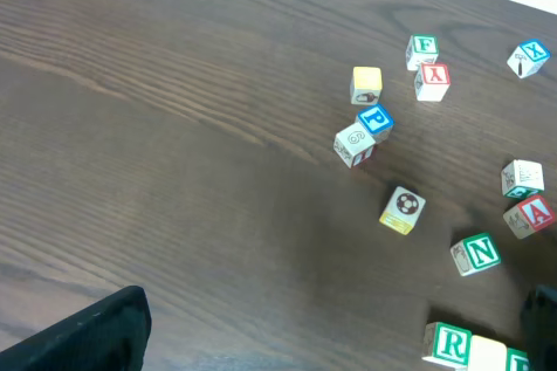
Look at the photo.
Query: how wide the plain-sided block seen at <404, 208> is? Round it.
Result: 3 centimeters
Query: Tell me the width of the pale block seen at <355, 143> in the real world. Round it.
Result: 4 centimeters
